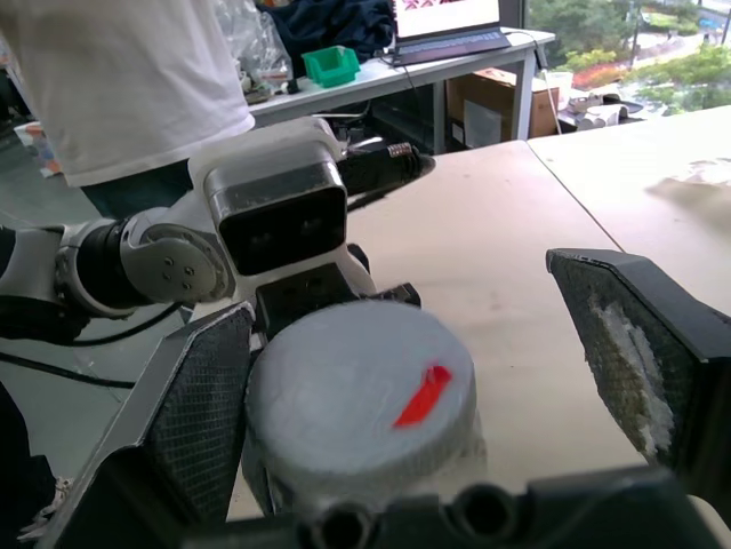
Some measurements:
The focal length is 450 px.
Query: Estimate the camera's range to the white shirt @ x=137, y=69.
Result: 0.832 m.
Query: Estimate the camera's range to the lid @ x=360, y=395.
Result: 0.085 m.
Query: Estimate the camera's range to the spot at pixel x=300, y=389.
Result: 0.087 m.
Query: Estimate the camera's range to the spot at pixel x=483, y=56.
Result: 1.197 m.
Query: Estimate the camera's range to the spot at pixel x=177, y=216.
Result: 0.245 m.
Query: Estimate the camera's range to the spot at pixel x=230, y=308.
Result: 0.096 m.
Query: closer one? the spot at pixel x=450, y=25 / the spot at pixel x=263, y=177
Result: The spot at pixel x=263, y=177.
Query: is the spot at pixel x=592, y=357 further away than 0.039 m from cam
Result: Yes.
